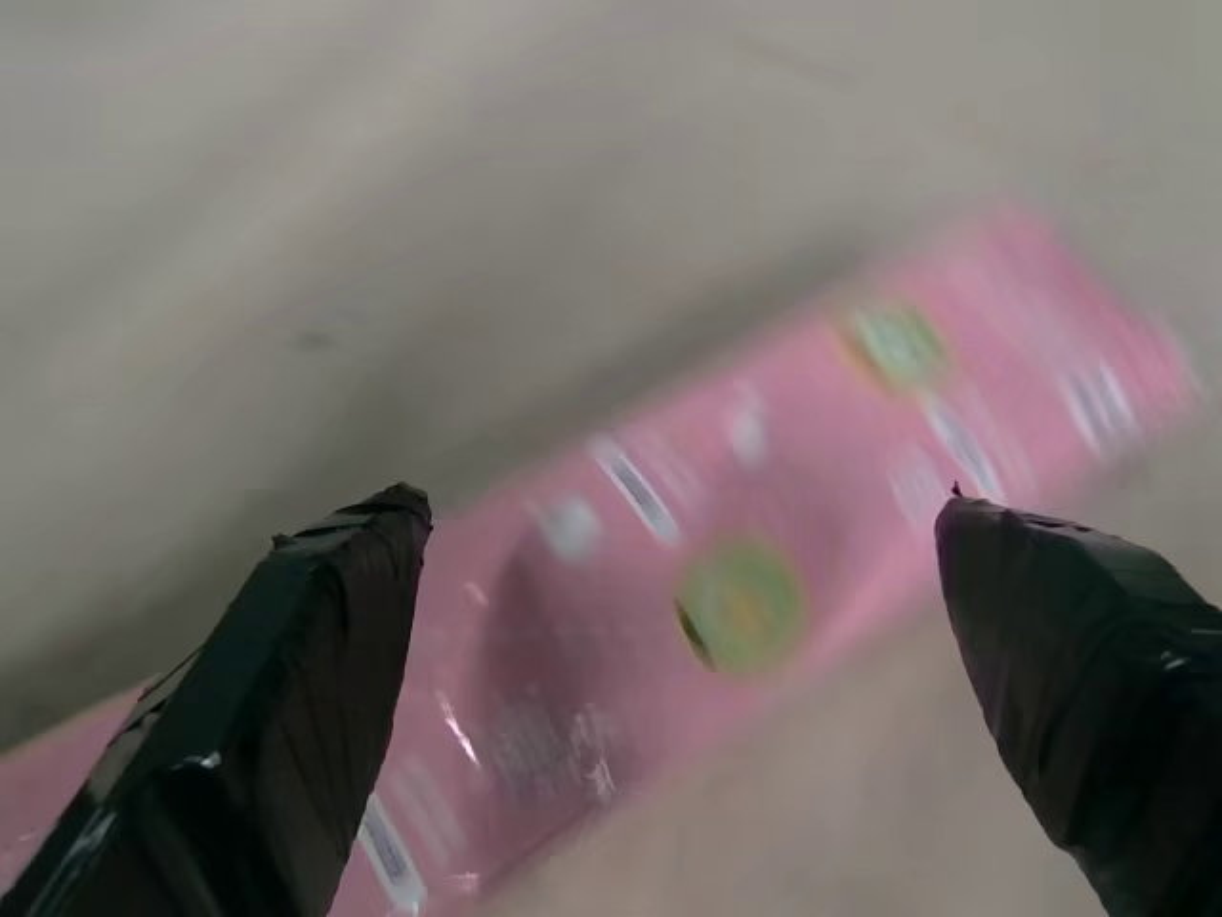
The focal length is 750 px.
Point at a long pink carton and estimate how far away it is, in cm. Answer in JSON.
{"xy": [638, 593], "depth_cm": 12.5}
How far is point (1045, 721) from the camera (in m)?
0.076
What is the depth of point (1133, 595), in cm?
6.7
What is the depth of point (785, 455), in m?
0.140
